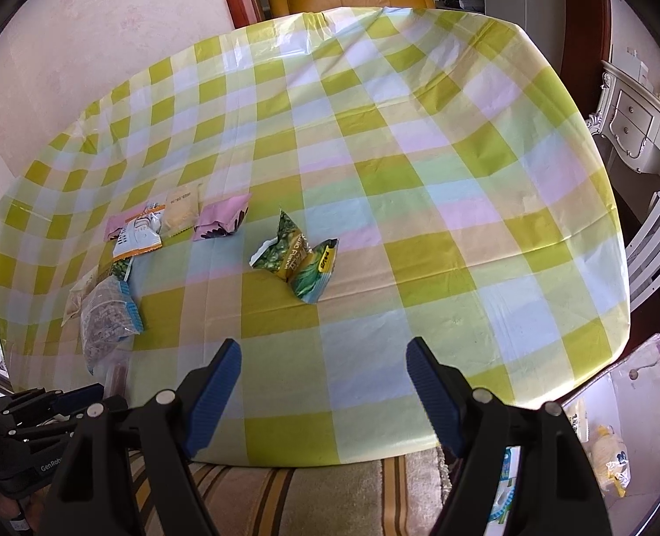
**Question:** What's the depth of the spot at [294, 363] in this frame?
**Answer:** About 16.4 cm.

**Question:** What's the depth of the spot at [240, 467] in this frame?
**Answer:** About 13.0 cm.

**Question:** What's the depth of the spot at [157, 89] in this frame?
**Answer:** About 38.5 cm.

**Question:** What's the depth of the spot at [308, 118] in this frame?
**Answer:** About 33.2 cm.

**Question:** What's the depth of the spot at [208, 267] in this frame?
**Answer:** About 21.9 cm.

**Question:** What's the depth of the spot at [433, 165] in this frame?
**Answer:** About 24.7 cm.

